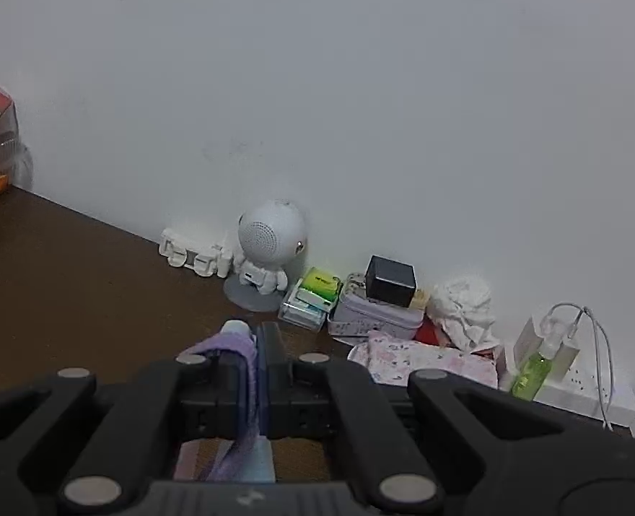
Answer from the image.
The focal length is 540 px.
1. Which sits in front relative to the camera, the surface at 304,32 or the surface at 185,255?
the surface at 304,32
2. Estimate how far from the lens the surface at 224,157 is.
68.4 centimetres
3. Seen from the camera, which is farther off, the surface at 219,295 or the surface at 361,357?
the surface at 219,295
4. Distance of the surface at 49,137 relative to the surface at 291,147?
38.8 centimetres
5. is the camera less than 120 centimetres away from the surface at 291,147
yes
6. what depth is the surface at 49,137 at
73.5 centimetres
